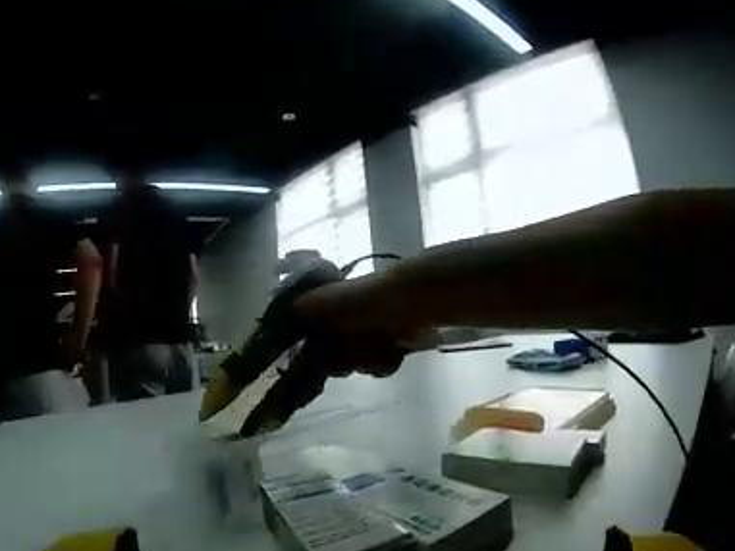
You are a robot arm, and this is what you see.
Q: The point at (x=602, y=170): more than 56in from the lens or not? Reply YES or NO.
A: YES
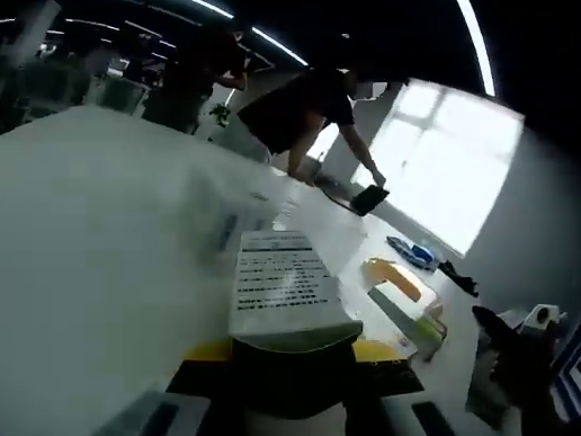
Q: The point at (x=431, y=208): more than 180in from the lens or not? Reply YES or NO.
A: NO
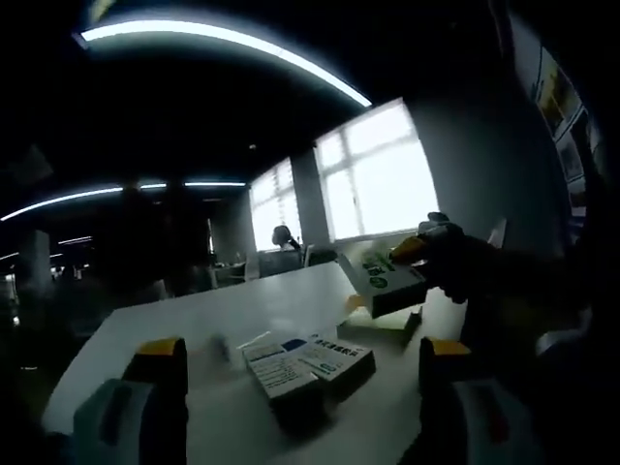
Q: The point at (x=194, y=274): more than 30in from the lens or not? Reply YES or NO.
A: YES
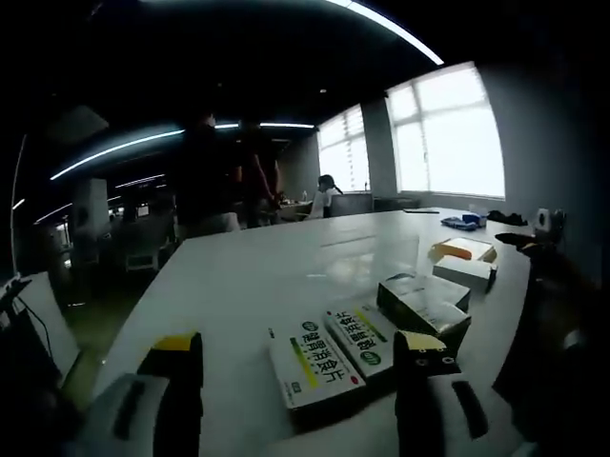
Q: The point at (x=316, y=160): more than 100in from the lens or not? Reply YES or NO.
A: YES
